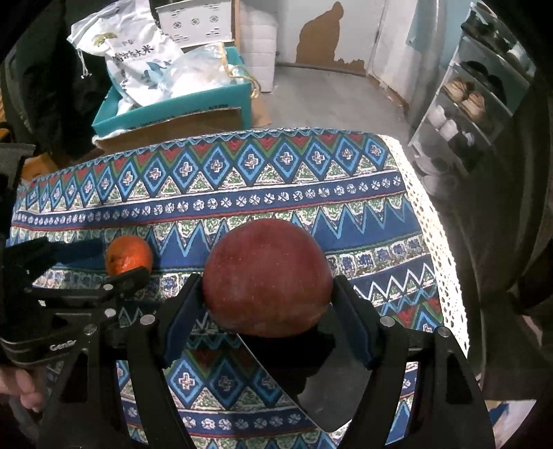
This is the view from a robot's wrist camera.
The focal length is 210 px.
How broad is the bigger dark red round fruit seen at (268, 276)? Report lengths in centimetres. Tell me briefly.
Approximately 6.7 cm.

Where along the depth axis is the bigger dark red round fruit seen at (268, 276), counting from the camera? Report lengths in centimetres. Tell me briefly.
Roughly 9.2 cm.

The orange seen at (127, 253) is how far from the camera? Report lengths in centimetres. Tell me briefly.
Looks like 15.0 cm.

